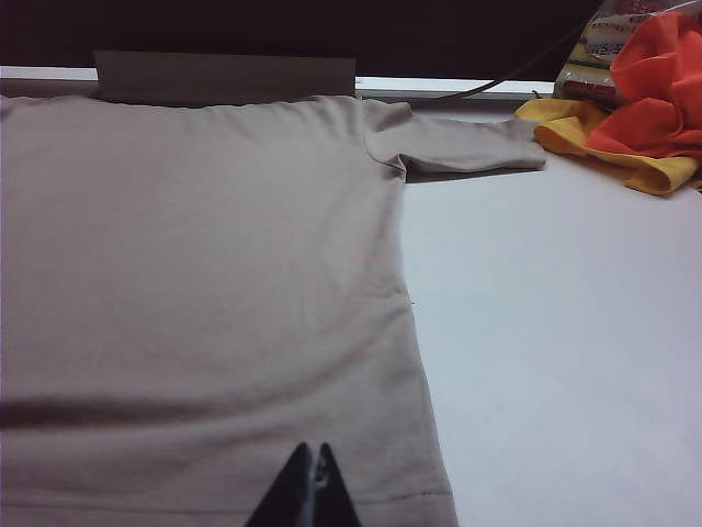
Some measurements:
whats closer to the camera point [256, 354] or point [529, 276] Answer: point [256, 354]
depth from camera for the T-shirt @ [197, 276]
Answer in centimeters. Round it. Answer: approx. 37 centimeters
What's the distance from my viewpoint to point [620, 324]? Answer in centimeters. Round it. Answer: approx. 34 centimeters
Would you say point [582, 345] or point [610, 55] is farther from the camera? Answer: point [610, 55]
